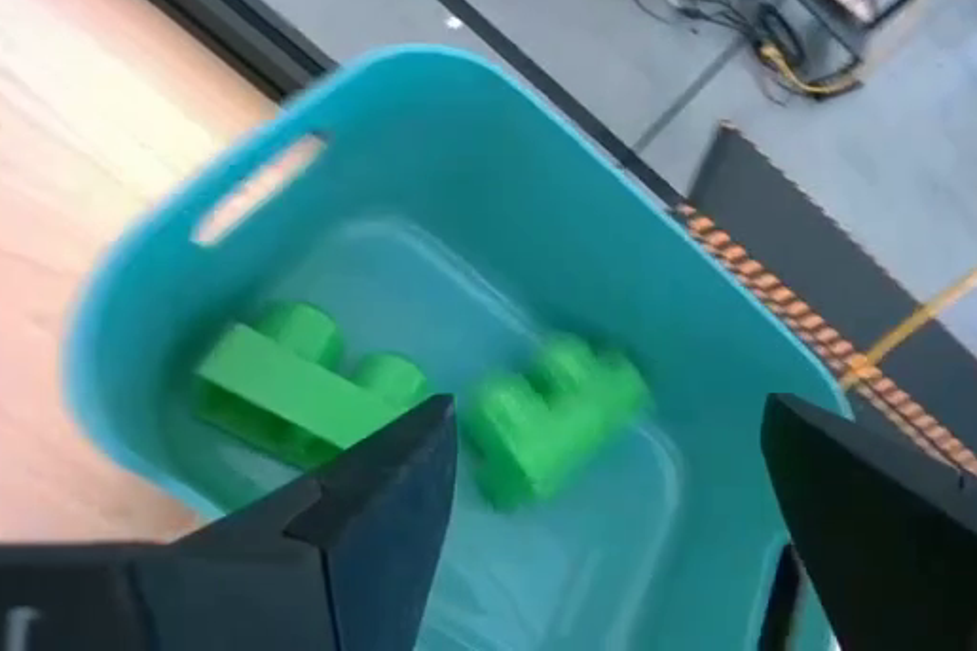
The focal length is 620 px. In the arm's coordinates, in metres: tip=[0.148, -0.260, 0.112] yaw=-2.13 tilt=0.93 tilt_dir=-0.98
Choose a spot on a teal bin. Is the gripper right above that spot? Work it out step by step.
Teal bin: pixel (568, 215)
Going straight down, the gripper lands at: (409, 506)
Gap right in the image: about 0.028 m
Gap up in the image: about 0.091 m
Image right, in the arm's axes = (cos(yaw), sin(yaw)) = (cos(-2.13), sin(-2.13)) = (-0.531, -0.848)
Image up, in the arm's axes = (-sin(yaw), cos(yaw)) = (0.848, -0.531)
Move = gap right * image right + gap up * image up = 0.028 * (-0.531, -0.848) + 0.091 * (0.848, -0.531) = (0.062, -0.072) m
New position = tip + move = (0.148, -0.260) + (0.062, -0.072) = (0.210, -0.332) m
Length of the move = sqrt(0.062^2 + (-0.072)^2) = 0.095 m
Lined up (within 0.02 m)? 0.095 >= 0.02, so no
